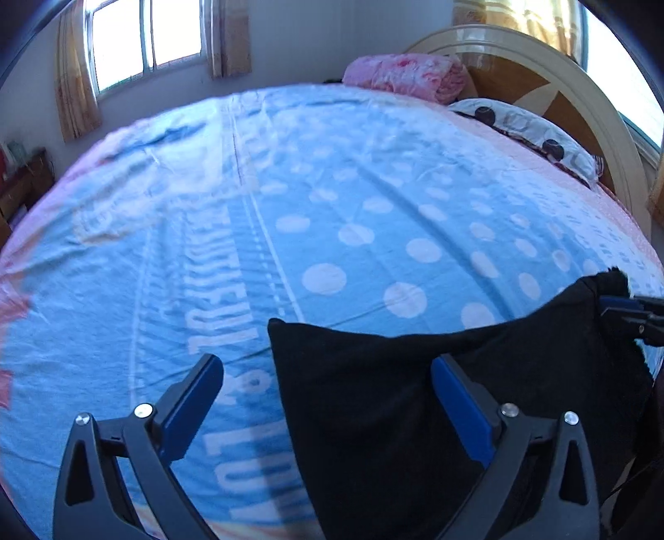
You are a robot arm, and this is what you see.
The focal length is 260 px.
Prompt: How far back from the lens is the rolled pink blanket near (406, 76)?
Response: 78.6 cm

Prompt: distance the blue dotted bed sheet near (332, 215) and the rolled pink blanket near (406, 76)
Response: 106.5 cm

Prompt: Could you tell me how far apart pixel (379, 329) and pixel (399, 384) really are?
Response: 5.1 cm

